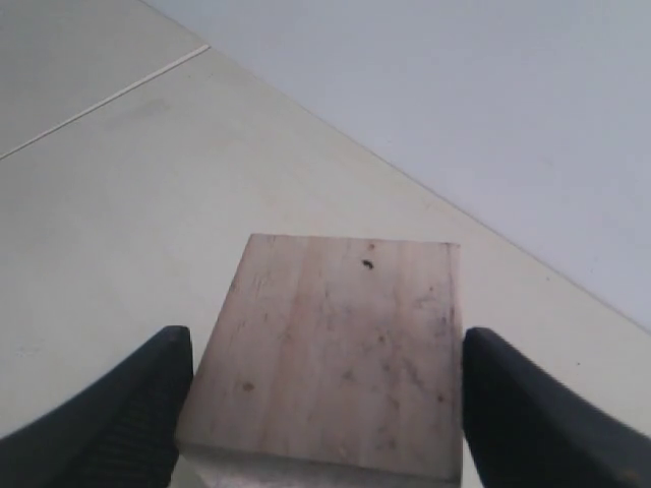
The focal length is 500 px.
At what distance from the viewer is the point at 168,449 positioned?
0.10 meters

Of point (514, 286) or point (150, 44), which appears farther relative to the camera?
point (150, 44)

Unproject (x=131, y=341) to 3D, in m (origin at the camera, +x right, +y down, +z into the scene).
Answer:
(-0.187, 0.114, 0.491)

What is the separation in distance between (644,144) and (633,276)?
0.14 m

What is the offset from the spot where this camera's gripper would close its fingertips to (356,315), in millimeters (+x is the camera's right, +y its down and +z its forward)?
(9, -9, 5)

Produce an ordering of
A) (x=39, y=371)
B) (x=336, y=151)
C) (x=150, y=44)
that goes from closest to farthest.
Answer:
(x=39, y=371)
(x=336, y=151)
(x=150, y=44)

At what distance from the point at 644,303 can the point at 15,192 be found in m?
0.69

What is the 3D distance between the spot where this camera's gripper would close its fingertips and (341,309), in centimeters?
1.3

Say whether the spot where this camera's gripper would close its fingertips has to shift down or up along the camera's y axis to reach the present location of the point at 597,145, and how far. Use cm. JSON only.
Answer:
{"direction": "up", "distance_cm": 9.6}

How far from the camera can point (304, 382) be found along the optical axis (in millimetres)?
114

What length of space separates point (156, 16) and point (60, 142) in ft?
0.95

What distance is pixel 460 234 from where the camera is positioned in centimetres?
56.7

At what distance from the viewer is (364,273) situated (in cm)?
13.4

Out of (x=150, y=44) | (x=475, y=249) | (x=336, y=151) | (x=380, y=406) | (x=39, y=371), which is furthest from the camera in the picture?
(x=150, y=44)

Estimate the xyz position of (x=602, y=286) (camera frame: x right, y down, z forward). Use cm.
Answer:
(27.7, 6.1, 50.3)

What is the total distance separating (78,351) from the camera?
1.593ft

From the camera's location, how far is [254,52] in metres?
0.70

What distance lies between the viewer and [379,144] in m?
0.62

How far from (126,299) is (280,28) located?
0.37 metres

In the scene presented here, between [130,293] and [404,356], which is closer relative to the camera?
[404,356]

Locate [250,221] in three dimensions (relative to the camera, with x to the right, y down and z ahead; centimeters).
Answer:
(-8.4, -0.4, 57.7)

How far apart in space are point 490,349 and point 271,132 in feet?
1.92

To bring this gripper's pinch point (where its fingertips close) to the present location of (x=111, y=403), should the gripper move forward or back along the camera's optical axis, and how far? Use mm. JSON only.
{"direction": "back", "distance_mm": 38}

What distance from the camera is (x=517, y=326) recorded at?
50.1cm

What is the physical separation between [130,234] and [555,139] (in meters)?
0.45

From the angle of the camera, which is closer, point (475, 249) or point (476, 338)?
point (476, 338)

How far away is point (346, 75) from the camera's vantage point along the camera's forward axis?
588 mm
